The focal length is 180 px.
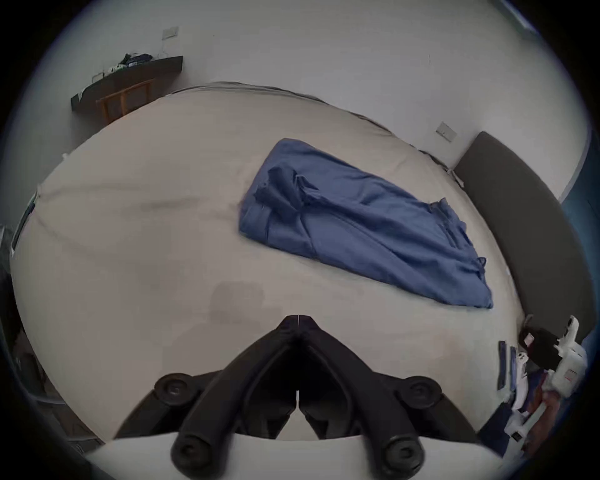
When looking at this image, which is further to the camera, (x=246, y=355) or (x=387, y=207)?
(x=387, y=207)

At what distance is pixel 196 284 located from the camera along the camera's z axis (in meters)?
0.157

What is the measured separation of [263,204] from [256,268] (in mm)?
79

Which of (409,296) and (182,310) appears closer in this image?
(182,310)

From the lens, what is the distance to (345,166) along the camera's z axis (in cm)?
38.3

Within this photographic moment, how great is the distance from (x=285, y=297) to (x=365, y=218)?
0.167m

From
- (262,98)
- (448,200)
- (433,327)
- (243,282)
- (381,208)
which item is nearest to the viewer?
(243,282)

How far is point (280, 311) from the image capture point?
0.167 m

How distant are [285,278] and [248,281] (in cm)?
3.9

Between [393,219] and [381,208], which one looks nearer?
[393,219]

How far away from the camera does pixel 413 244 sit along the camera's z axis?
0.268 m

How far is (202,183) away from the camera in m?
0.236

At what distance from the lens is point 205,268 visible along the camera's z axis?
0.556 feet

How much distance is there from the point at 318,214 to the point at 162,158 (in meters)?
0.312

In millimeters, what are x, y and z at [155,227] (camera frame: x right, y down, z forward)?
(-182, -16, 175)

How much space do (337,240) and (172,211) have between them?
0.727 feet

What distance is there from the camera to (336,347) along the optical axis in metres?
0.073

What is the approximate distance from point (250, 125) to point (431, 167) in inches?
37.96

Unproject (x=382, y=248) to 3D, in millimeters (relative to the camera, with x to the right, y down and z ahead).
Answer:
(119, 12, 239)

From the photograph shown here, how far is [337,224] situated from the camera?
0.245m

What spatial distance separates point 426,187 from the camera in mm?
515

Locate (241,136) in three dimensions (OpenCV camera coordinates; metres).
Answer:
(-0.137, -0.242, 0.354)

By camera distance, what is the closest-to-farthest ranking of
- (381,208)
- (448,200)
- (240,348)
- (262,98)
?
1. (240,348)
2. (381,208)
3. (448,200)
4. (262,98)
